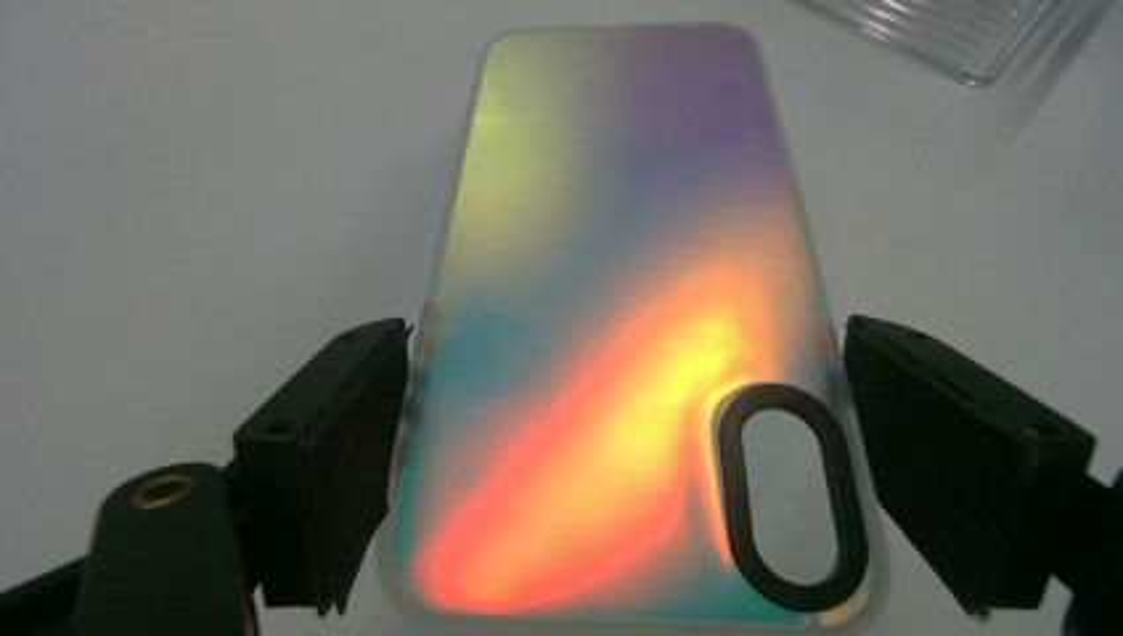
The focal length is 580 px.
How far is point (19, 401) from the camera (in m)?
0.165
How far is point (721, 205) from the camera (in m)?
0.103
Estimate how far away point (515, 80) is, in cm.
13.9
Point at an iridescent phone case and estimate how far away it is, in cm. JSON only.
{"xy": [626, 324], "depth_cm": 9.2}
